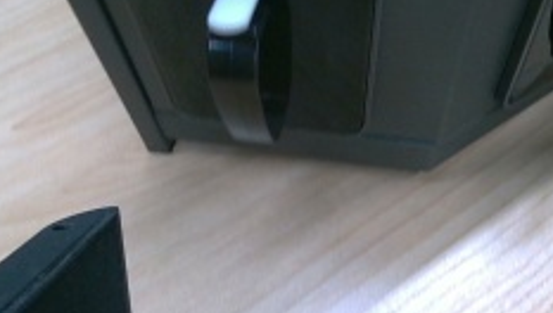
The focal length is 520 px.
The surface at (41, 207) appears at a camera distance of 241 mm.
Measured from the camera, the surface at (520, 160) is 224 mm away.
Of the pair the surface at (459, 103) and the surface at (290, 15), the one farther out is the surface at (459, 103).
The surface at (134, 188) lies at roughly 240 mm from the camera.
